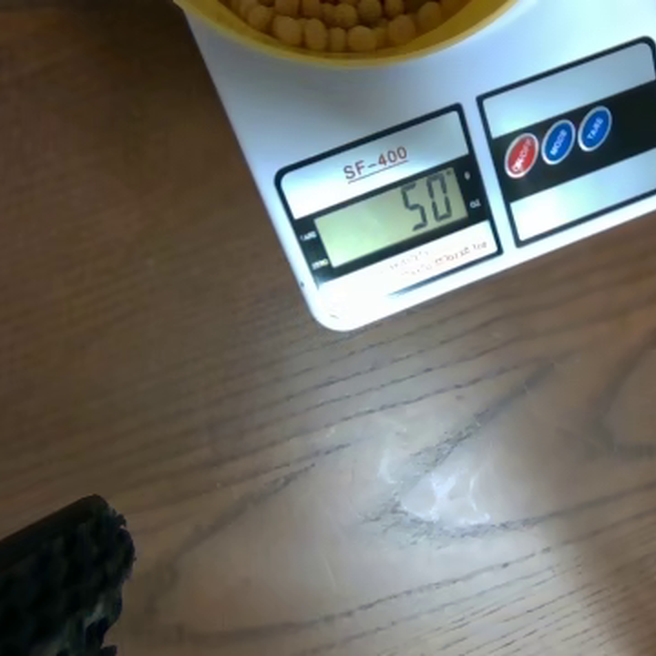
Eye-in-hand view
The TCP reaches the scale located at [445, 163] after a tool-frame translation of 13mm to the right, 34mm up and 138mm forward.
The approach depth from the fingertips to the display is about 135mm.
Before approaching the display, the arm must first move 4mm to the right and 19mm up.
